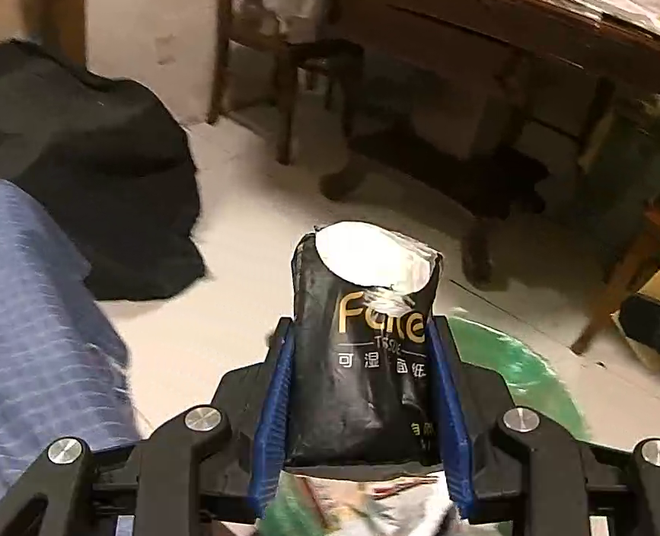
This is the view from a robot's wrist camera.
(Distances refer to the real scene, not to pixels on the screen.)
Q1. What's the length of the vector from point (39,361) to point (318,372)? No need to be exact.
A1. 27 centimeters

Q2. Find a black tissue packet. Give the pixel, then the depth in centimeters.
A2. (364,338), 11 centimeters

